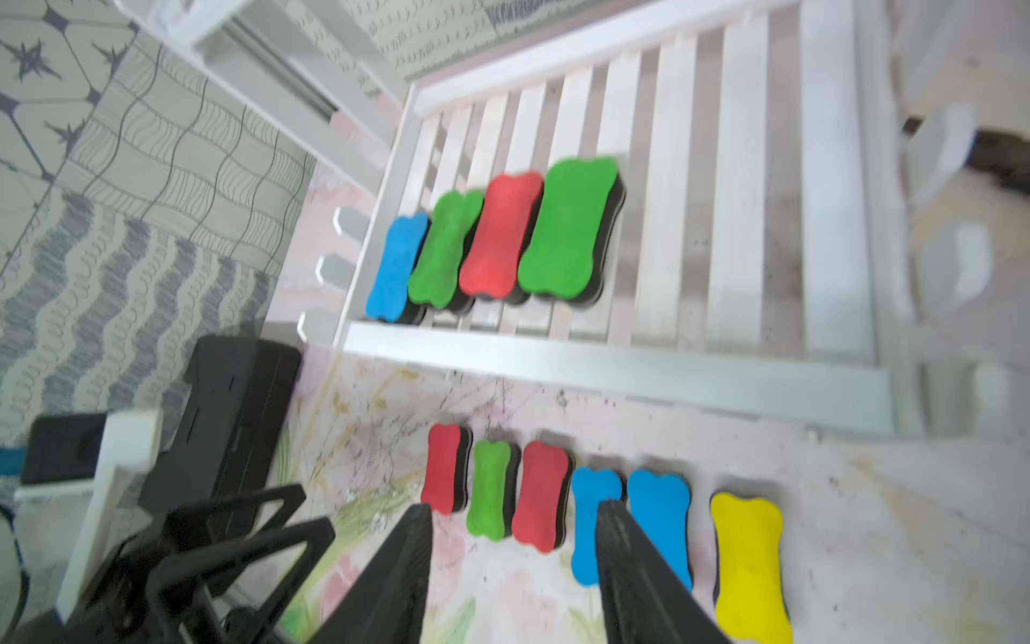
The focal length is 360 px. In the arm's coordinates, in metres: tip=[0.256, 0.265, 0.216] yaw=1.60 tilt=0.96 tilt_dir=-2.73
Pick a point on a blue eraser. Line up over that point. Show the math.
Blue eraser: at (660, 495)
Going straight down, the gripper lands at: (641, 496)
Error right in the picture ≈ 0.013 m
Error up in the picture ≈ 0.002 m
Picture right, in the arm's axes = (cos(yaw), sin(yaw)) = (cos(1.60), sin(1.60)) = (-0.029, 1.000)
Picture up, in the arm's axes = (-sin(yaw), cos(yaw)) = (-1.000, -0.029)
Move = error right · picture right + error up · picture up = 0.013 · (-0.029, 1.000) + 0.002 · (-1.000, -0.029) = (-0.002, 0.013) m
Goal = tip + move = (0.256, 0.265) + (-0.002, 0.013) = (0.254, 0.278) m
Distance to move = √((-0.002)² + 0.013²) = 0.013 m
Lined up to begin with (within 0.02 m)? 0.013 < 0.02, so yes
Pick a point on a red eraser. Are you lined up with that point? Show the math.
Red eraser: at (538, 524)
Going straight down, the gripper lands at: (641, 496)
Error right in the picture ≈ -0.078 m
Error up in the picture ≈ -0.020 m
Picture right, in the arm's axes = (cos(yaw), sin(yaw)) = (cos(1.60), sin(1.60)) = (-0.029, 1.000)
Picture up, in the arm's axes = (-sin(yaw), cos(yaw)) = (-1.000, -0.029)
Move = error right · picture right + error up · picture up = -0.078 · (-0.029, 1.000) + (-0.020) · (-1.000, -0.029) = (0.022, -0.077) m
Goal = tip + move = (0.256, 0.265) + (0.022, -0.077) = (0.278, 0.188) m
Distance to move = √(0.022² + (-0.077)²) = 0.080 m
Lined up (within 0.02 m)? 0.080 ≥ 0.02, so no
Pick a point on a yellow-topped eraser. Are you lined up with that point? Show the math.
Yellow-topped eraser: at (749, 519)
Going straight down, the gripper lands at: (641, 496)
Error right in the picture ≈ 0.062 m
Error up in the picture ≈ -0.011 m
Picture right, in the arm's axes = (cos(yaw), sin(yaw)) = (cos(1.60), sin(1.60)) = (-0.029, 1.000)
Picture up, in the arm's axes = (-sin(yaw), cos(yaw)) = (-1.000, -0.029)
Move = error right · picture right + error up · picture up = 0.062 · (-0.029, 1.000) + (-0.011) · (-1.000, -0.029) = (0.009, 0.062) m
Goal = tip + move = (0.256, 0.265) + (0.009, 0.062) = (0.265, 0.327) m
Distance to move = √(0.009² + 0.062²) = 0.063 m
Lined up (within 0.02 m)? 0.063 ≥ 0.02, so no
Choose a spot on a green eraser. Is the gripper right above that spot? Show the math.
Green eraser: at (456, 213)
Going straight down, the gripper lands at: (641, 496)
Error right in the picture ≈ -0.065 m
Error up in the picture ≈ 0.149 m
Picture right, in the arm's axes = (cos(yaw), sin(yaw)) = (cos(1.60), sin(1.60)) = (-0.029, 1.000)
Picture up, in the arm's axes = (-sin(yaw), cos(yaw)) = (-1.000, -0.029)
Move = error right · picture right + error up · picture up = -0.065 · (-0.029, 1.000) + 0.149 · (-1.000, -0.029) = (-0.147, -0.069) m
Goal = tip + move = (0.256, 0.265) + (-0.147, -0.069) = (0.109, 0.196) m
Distance to move = √((-0.147)² + (-0.069)²) = 0.162 m
Lined up (within 0.02 m)? 0.162 ≥ 0.02, so no
